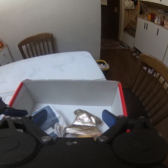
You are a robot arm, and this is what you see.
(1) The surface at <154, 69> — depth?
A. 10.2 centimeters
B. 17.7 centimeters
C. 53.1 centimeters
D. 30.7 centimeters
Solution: C
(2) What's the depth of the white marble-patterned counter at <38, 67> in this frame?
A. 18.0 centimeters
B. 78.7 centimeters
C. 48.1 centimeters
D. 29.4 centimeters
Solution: C
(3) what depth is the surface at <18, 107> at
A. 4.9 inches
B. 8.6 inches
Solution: B
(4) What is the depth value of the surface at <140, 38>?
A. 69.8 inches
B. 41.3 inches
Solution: A
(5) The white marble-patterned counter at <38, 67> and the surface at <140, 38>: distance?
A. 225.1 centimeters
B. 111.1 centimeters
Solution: A
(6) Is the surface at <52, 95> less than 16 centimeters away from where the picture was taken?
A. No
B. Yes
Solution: A
